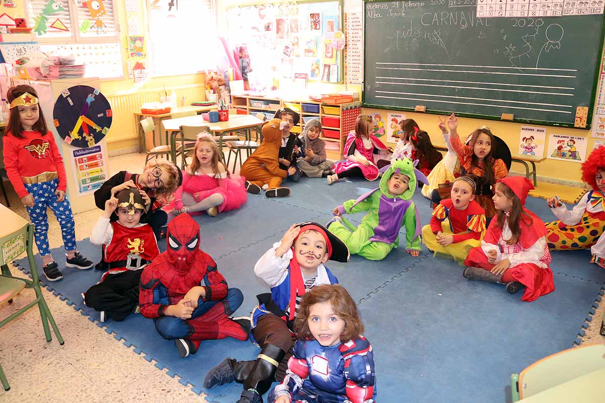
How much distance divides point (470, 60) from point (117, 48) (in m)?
5.06

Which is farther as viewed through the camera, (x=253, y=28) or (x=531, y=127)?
(x=253, y=28)

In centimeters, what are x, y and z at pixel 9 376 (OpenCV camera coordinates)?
(-160, 95, 274)

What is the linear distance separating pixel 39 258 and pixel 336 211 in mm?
2500

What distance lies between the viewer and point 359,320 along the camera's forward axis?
6.64 feet

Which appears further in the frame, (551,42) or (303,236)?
(551,42)

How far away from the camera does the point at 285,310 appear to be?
8.97 ft

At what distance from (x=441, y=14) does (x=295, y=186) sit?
278 cm

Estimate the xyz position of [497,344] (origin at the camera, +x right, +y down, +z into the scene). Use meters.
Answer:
(1.12, 0.83, 2.89)

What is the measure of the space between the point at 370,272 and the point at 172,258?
5.39ft

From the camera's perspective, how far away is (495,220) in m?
3.62

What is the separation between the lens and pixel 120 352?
291 centimetres

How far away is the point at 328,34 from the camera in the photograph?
743 cm

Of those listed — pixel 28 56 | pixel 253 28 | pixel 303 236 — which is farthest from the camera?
pixel 253 28

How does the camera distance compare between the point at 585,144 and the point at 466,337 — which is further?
the point at 585,144

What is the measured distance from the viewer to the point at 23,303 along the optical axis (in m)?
3.52

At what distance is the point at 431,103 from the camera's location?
6.57m

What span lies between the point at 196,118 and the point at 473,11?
145 inches

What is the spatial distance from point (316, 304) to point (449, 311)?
1.58m

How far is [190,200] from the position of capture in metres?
5.05

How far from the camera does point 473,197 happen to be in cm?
414

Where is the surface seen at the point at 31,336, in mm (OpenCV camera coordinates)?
(-1685, 837, 3115)

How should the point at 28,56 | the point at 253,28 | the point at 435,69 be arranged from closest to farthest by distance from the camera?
1. the point at 28,56
2. the point at 435,69
3. the point at 253,28
